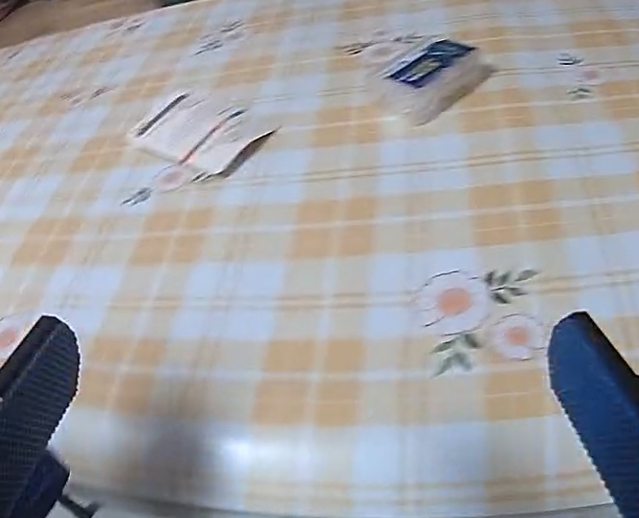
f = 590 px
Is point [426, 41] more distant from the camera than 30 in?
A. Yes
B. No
B.
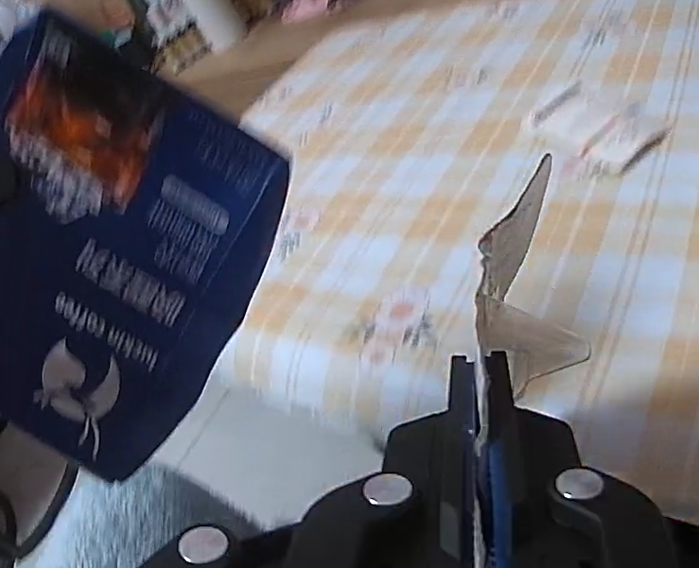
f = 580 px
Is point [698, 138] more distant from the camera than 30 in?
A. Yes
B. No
B.
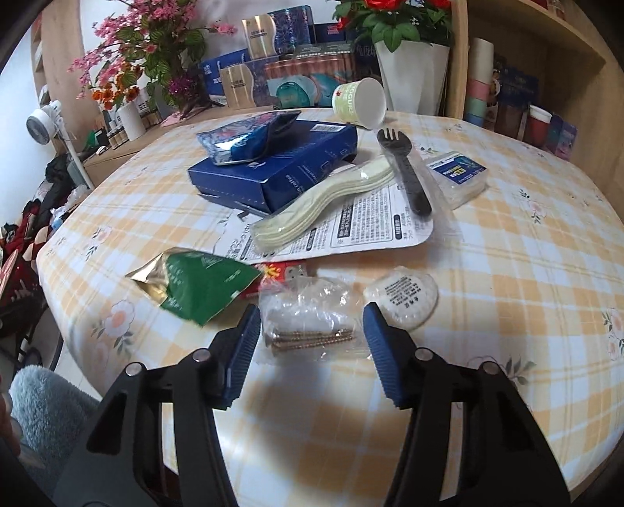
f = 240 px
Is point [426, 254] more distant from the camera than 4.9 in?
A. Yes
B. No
A.
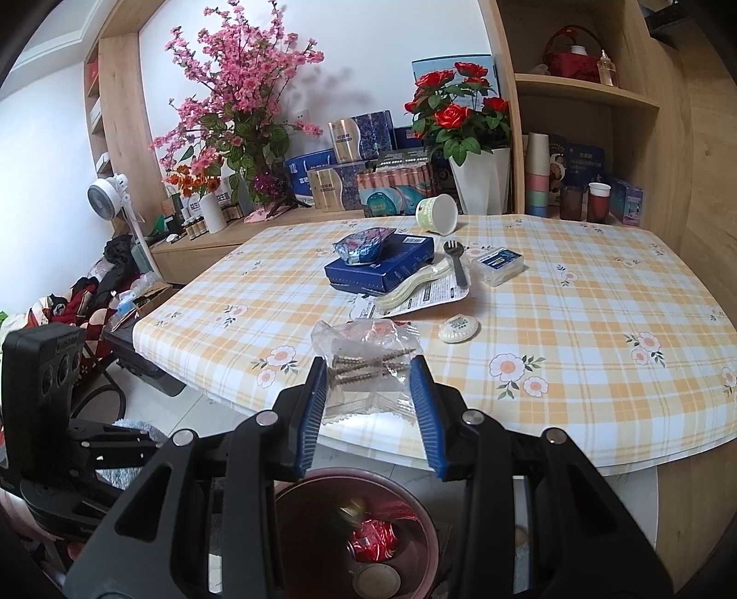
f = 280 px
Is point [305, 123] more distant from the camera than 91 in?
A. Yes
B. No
B.
